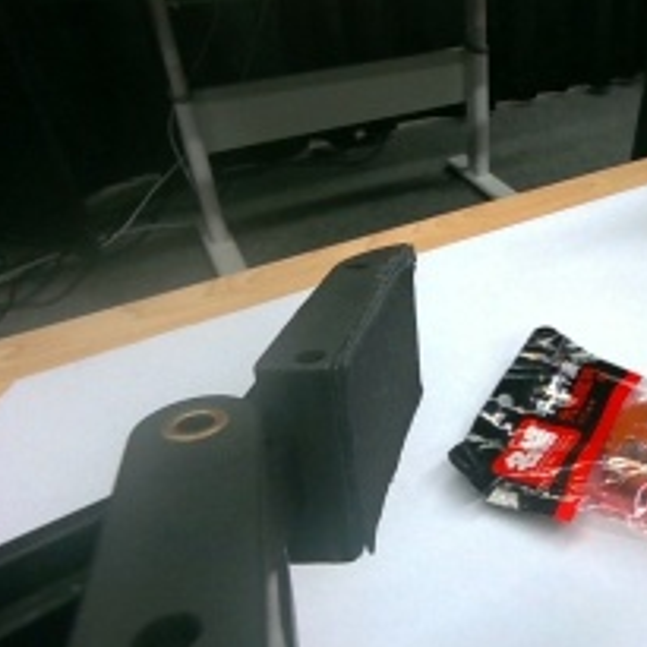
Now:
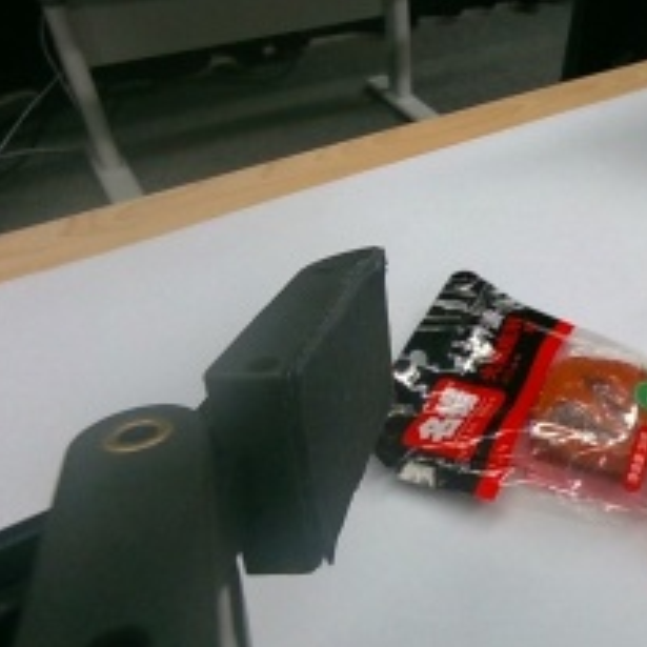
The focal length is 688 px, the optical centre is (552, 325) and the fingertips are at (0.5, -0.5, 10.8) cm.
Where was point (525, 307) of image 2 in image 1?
[598, 359]
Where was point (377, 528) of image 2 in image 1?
[467, 545]
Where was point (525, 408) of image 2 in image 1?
[598, 445]
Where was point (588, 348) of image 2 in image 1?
out of view
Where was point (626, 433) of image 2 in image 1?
out of view
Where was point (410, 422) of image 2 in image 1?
[498, 454]
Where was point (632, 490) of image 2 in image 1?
out of view
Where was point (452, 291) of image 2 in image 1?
[534, 345]
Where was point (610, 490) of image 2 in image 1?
out of view
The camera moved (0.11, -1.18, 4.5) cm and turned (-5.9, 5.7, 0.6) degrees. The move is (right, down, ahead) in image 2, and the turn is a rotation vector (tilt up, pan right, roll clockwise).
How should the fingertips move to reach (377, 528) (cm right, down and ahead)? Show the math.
Same point in image 1: (467, 545)
Lens distortion: small
With the camera's turn undone = (467, 545) rotated by (5.9, -5.7, -0.6) degrees = (402, 473)
Disparity in y = 473 - 528 = -55 px
Pixels from centre = 473 - 325 = 148 px
Depth = (focal length · move down - pixels from centre · move ahead) / disparity = (688 · (-1.18) - 148 · 4.5) / (-55) = (-811.84 - 666) / (-55) = -1477.84 / (-55) = 26.9 cm
Right of the camera = (x - centre x) · depth / focal length = (377 - 552) · 26.9 / 688 = -6.8 cm
Down from the camera = (y - centre y) · depth / focal length = (528 - 325) · 26.9 / 688 = 7.9 cm
From the fingertips = (right, down, depth) - fingertips = (-6.8, 7.9, 26.9) - (0.5, -0.5, 10.8) = (-7.3, 8.4, 16.1) cm
Between the fingers? no
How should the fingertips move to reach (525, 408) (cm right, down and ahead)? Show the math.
Same point in image 1: (598, 445)
Lens distortion: small
With the camera's turn undone = (598, 445) rotated by (5.9, -5.7, -0.6) degrees = (530, 373)
Disparity in y = 373 - 408 = -35 px
Pixels from centre = 373 - 325 = 48 px
Depth = (focal length · move down - pixels from centre · move ahead) / disparity = (688 · (-1.18) - 48 · 4.5) / (-35) = (-811.84 - 216) / (-35) = -1027.84 / (-35) = 29.4 cm
Right of the camera = (x - centre x) · depth / focal length = (525 - 552) · 29.4 / 688 = -1.2 cm
Down from the camera = (y - centre y) · depth / focal length = (408 - 325) · 29.4 / 688 = 3.5 cm
From the fingertips = (right, down, depth) - fingertips = (-1.2, 3.5, 29.4) - (0.5, -0.5, 10.8) = (-1.7, 4.0, 18.6) cm
Between the fingers? no
